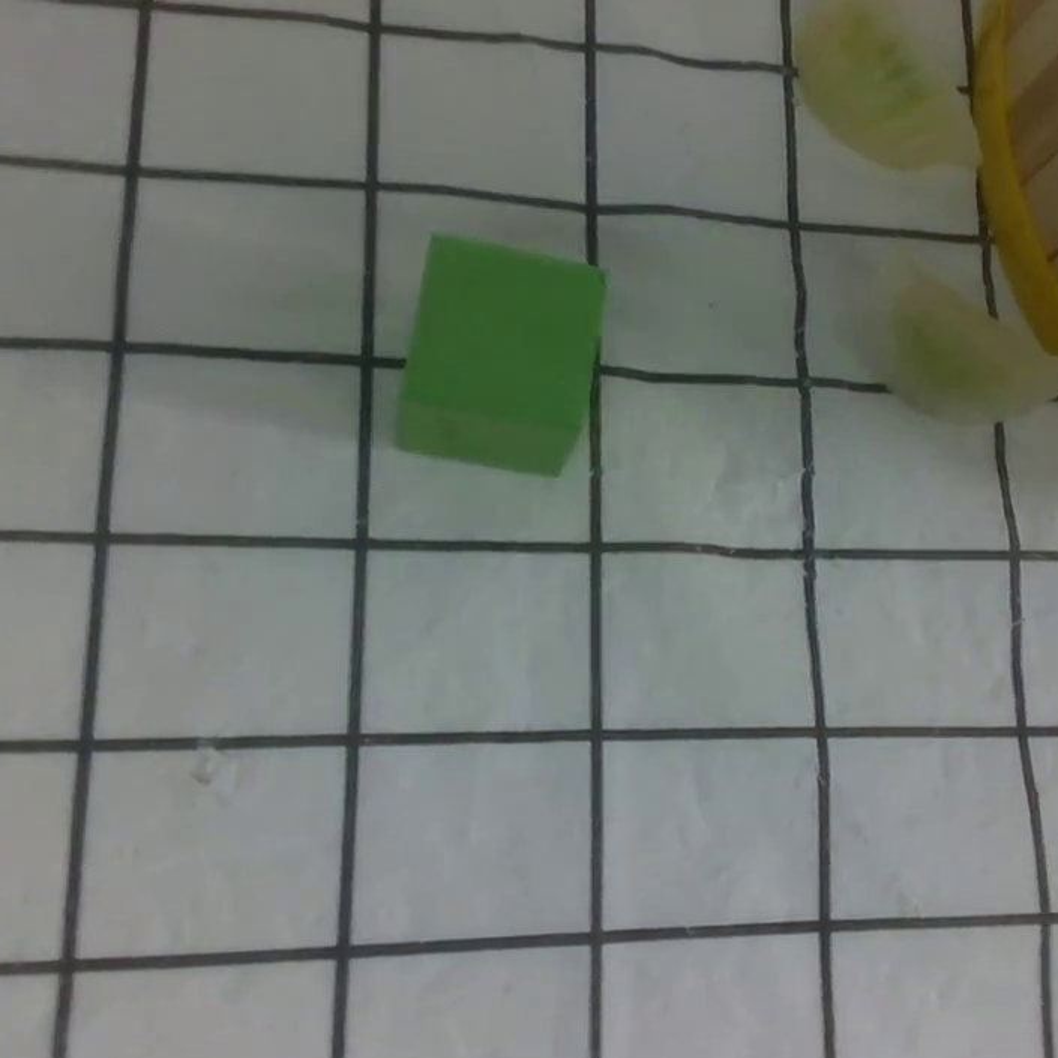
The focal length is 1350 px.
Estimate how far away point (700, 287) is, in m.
0.31
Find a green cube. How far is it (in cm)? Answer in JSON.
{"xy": [504, 354], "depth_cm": 25.6}
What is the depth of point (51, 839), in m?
0.25
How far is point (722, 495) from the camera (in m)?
0.30
